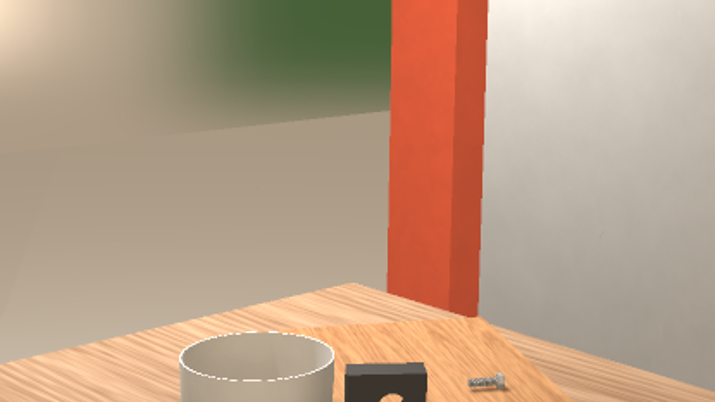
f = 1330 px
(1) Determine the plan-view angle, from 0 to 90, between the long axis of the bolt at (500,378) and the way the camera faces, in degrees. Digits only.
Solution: 79
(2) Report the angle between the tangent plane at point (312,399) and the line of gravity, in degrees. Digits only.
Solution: 2
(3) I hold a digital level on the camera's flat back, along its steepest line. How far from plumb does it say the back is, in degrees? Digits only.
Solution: 12
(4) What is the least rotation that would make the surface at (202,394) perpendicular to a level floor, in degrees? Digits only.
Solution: 1
